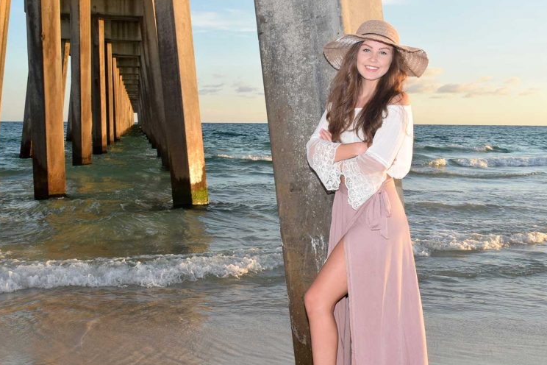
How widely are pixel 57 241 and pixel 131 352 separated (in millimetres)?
3801

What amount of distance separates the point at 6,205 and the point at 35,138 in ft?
3.46

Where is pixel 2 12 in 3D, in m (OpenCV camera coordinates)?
(-4.99, -3.12, 12.99)

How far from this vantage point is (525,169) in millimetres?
19621

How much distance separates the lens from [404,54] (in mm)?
2410

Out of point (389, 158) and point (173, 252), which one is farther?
point (173, 252)

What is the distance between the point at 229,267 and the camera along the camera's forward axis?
18.6 feet

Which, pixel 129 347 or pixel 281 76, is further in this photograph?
pixel 129 347

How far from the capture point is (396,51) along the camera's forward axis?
2.43 m

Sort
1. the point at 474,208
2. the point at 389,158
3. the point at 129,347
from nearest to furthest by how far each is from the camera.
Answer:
the point at 389,158, the point at 129,347, the point at 474,208

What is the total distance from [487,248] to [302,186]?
4.69 m

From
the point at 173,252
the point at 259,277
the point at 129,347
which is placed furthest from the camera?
the point at 173,252

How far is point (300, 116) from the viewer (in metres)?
2.57

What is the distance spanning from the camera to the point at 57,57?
9.27 metres

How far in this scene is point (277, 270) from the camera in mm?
5757

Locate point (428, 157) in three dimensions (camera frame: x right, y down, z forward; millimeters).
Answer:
(5102, -831, 23544)

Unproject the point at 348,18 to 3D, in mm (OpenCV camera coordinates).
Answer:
(263, -573, 2512)

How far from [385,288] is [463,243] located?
477 cm

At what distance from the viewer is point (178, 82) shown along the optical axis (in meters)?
8.68

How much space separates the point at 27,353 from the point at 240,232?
4335mm

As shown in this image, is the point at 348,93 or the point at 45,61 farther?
the point at 45,61

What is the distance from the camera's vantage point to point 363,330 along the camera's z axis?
7.79ft

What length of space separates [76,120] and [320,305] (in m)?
13.5
